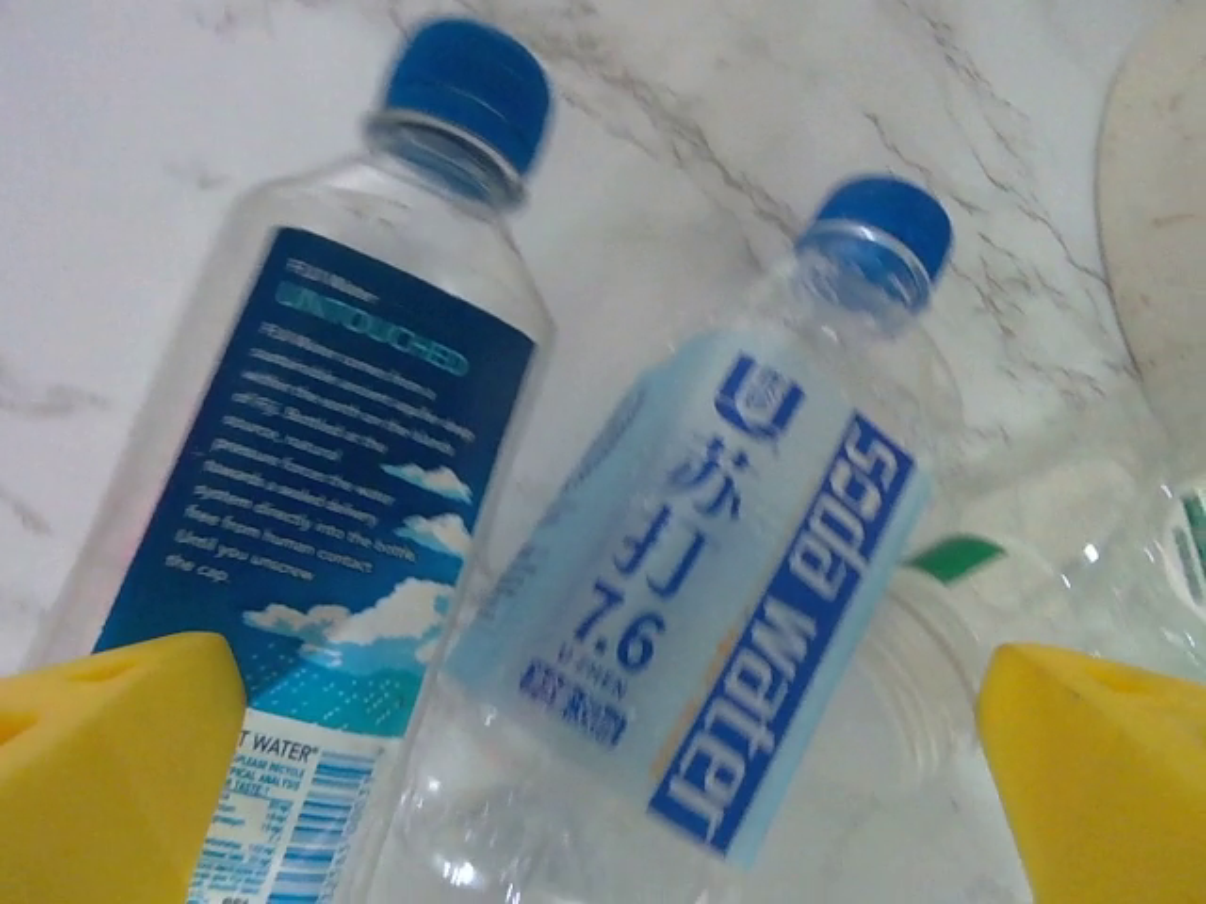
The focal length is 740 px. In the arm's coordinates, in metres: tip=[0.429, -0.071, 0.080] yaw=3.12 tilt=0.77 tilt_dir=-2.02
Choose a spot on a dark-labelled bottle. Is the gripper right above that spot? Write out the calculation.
Dark-labelled bottle: at (311, 500)
Where the gripper would land: (574, 666)
Gap right in the image ≈ -0.038 m
Gap up in the image ≈ 0.023 m
Image right, in the arm's axes = (cos(yaw), sin(yaw)) = (cos(3.12), sin(3.12)) = (-1.000, 0.022)
Image up, in the arm's axes = (-sin(yaw), cos(yaw)) = (-0.022, -1.000)
Move = gap right * image right + gap up * image up = -0.038 * (-1.000, 0.022) + 0.023 * (-0.022, -1.000) = (0.037, -0.024) m
New position = tip + move = (0.429, -0.071) + (0.037, -0.024) = (0.466, -0.095) m
Distance to move = sqrt(0.037^2 + (-0.024)^2) = 0.044 m
Lined up (within 0.02 m)? 0.044 >= 0.02, so no
